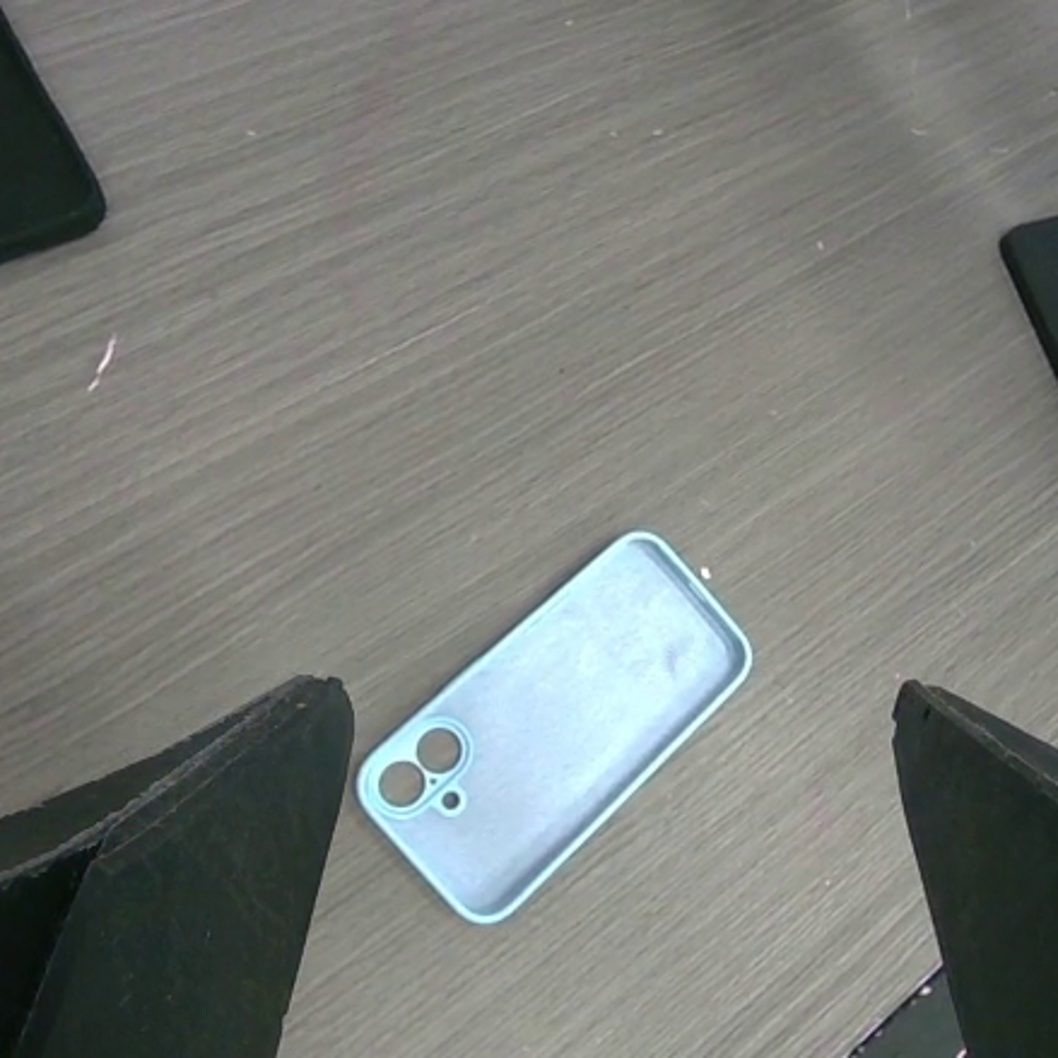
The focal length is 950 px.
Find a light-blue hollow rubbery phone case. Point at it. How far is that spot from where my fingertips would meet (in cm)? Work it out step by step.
Where the fingertips would meet: pixel (619, 699), depth ≈ 14.9 cm
Light-blue hollow rubbery phone case: pixel (533, 745), depth ≈ 35.6 cm
Ahead = object depth − fingertip depth = 35.6 − 14.9 = 20.7 cm
Right of the fingertips ≈ -3.7 cm
Down from the fingertips ≈ 4.3 cm
Distance = √(ahead² + right² + down²) = √(20.7² + (-3.7)² + 4.3²) = 21.5 cm
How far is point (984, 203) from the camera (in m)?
0.479
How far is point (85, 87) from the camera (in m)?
0.356
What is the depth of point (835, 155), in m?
0.457
